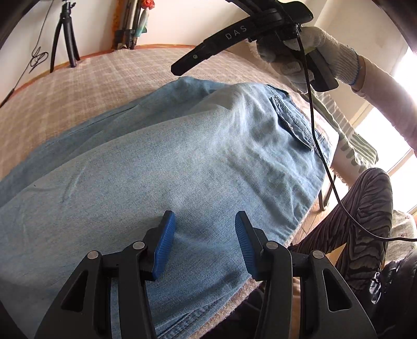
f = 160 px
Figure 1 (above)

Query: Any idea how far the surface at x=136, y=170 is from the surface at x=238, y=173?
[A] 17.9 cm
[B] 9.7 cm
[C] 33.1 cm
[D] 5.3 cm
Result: [B]
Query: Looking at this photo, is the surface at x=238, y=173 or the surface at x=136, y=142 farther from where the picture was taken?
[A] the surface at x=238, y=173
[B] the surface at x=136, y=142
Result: [A]
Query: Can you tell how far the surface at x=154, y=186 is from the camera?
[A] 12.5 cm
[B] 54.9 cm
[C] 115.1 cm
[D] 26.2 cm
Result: [A]
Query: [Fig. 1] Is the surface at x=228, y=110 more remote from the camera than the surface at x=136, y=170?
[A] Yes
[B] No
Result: [A]
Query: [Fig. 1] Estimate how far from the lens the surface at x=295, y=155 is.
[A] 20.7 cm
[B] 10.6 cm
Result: [A]
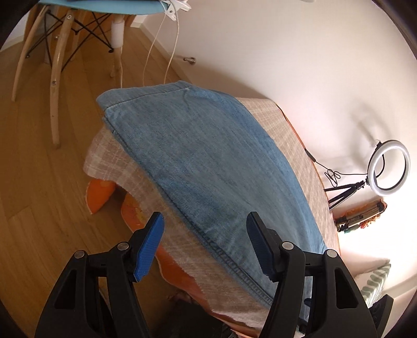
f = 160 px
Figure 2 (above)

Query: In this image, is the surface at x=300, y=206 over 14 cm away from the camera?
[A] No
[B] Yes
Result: [B]
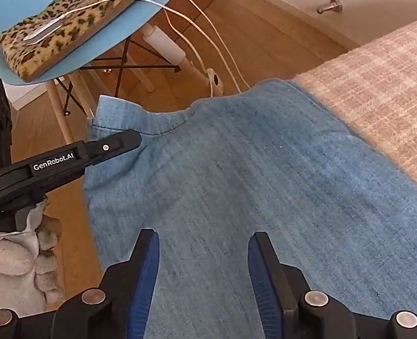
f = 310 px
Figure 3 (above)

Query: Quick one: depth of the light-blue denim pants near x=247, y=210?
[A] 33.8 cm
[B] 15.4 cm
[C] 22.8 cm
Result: [C]
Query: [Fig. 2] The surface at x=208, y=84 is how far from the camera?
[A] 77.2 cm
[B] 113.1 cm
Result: [A]
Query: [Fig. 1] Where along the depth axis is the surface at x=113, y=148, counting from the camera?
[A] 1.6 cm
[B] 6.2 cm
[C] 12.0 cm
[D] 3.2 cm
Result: [C]
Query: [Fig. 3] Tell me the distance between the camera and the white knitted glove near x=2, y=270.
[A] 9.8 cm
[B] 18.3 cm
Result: [B]
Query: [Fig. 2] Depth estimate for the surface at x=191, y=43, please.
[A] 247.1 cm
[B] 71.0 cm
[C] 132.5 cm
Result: [B]
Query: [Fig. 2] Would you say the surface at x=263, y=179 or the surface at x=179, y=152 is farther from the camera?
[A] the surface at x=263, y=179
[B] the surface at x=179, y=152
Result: [A]
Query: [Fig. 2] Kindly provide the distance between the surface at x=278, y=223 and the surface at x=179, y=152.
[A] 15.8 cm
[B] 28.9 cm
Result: [A]
